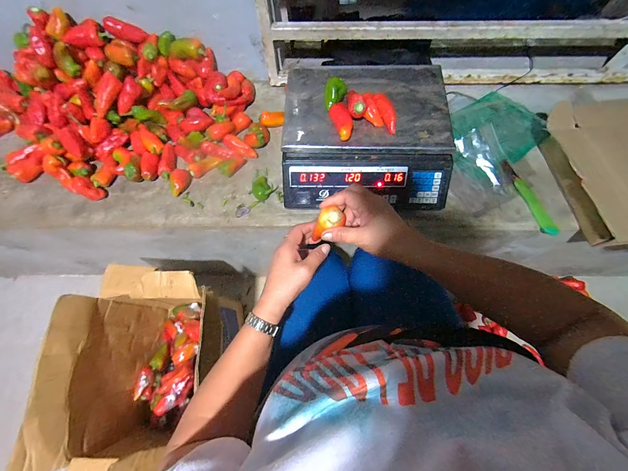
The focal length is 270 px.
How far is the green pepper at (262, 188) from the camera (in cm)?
59.6
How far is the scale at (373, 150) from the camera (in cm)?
58.4
